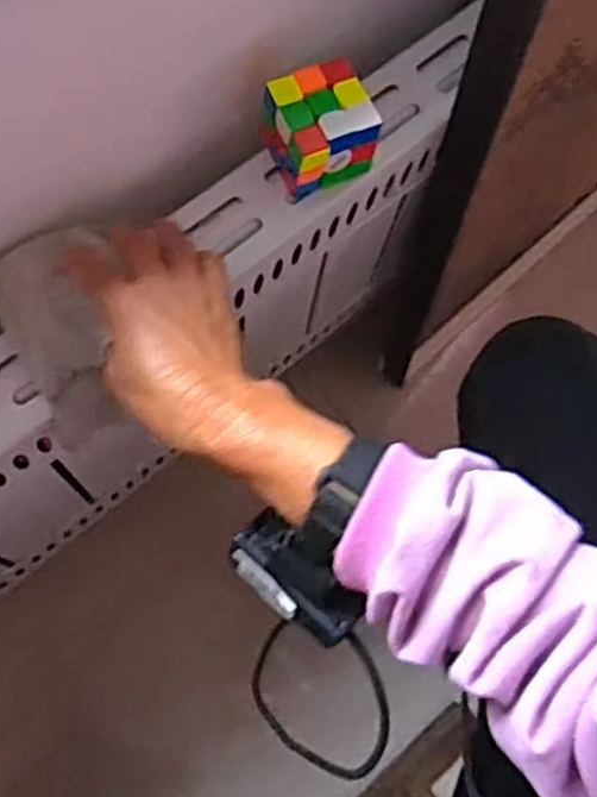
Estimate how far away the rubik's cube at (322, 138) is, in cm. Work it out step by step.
Edges: (295, 70), (343, 184)
Real size ≈ 7.7 cm
Size in the image = √((343 − 295)² + (184 − 70)²) = 124 px
Focal length ≈ 860 px
Distance = focal length × real size ÷ size in the image = 860 × 7.7 ÷ 124 = 53.4 cm
